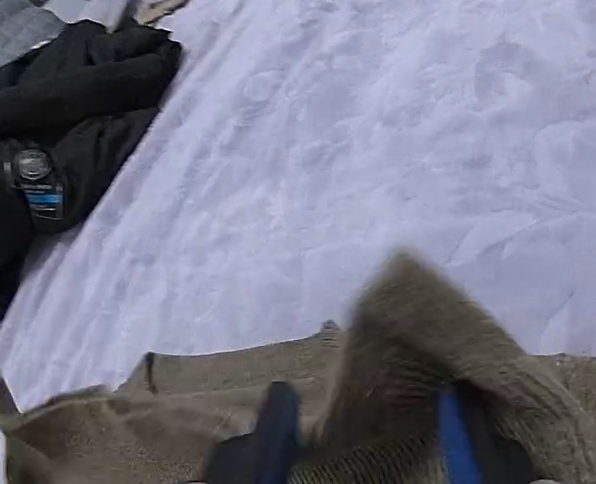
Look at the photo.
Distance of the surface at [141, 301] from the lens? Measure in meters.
About 0.357 meters from the camera.
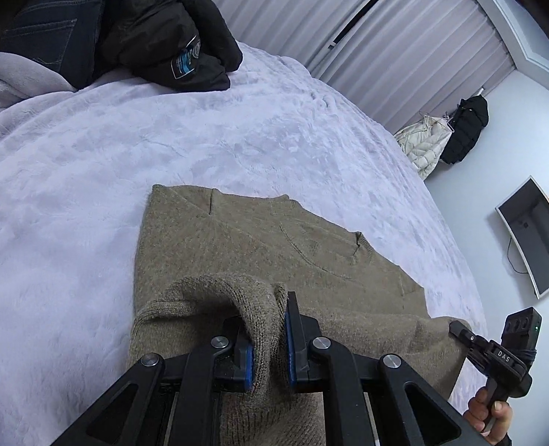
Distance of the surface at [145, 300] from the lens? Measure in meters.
About 0.135 meters from the camera.
